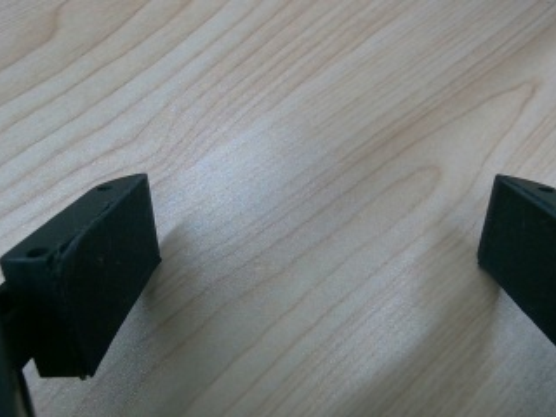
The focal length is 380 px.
Find the distance between the spot at x=273, y=346 and the camera. Report lengths in cm. Roughly is fine. 9
Of the two, the spot at x=548, y=370 and the spot at x=167, y=80, which is closest to the camera? spot at x=548, y=370
What's the depth of the spot at x=482, y=381 in this frame (cm)? Roughly is fine. 9
Depth reading at the spot at x=497, y=223 (cm)? Roughly is fine. 8
